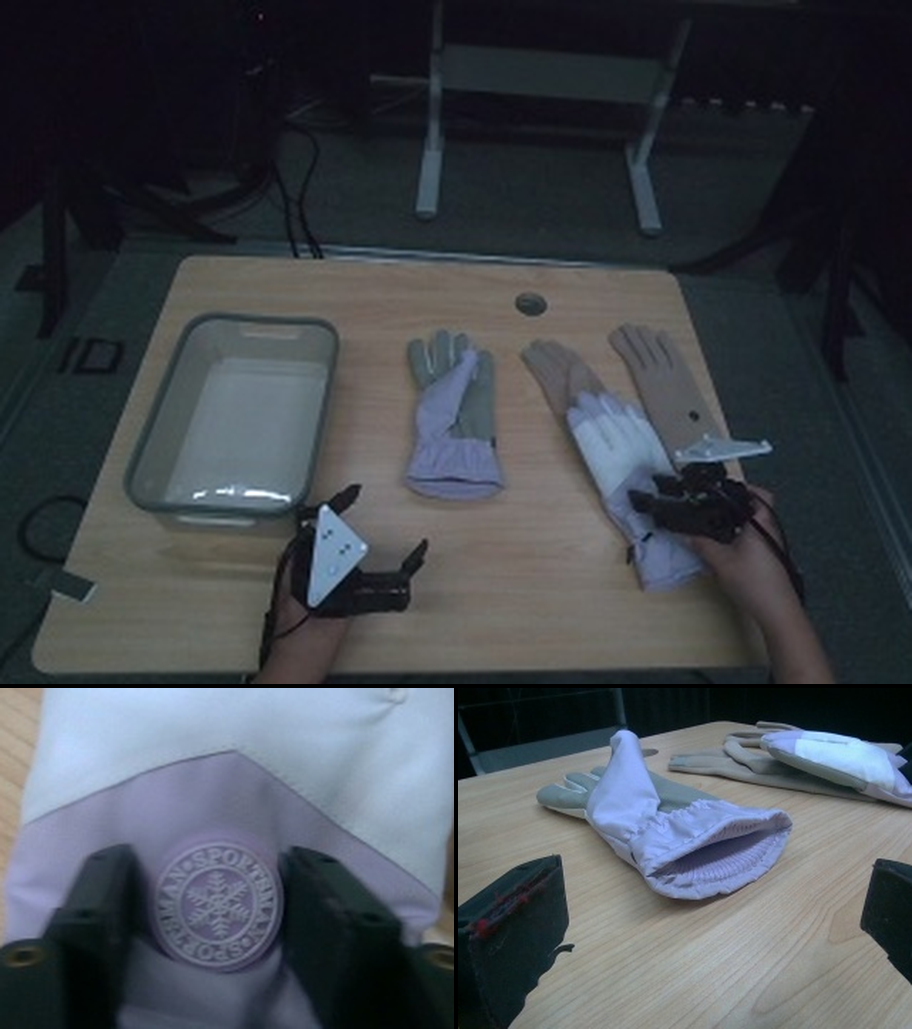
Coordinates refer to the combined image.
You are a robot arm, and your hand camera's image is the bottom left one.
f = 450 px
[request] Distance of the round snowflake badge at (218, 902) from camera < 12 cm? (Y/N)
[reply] Y
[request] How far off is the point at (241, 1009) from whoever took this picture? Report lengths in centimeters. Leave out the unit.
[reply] 9.1
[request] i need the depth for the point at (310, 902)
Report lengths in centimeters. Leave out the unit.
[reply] 8.4
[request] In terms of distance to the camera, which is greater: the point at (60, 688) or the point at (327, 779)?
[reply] point at (327, 779)
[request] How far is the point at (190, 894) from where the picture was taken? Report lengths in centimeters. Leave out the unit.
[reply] 8.8
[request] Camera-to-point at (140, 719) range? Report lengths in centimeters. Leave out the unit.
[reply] 8.9
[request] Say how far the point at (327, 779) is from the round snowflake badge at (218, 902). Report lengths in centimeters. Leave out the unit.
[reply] 4.6
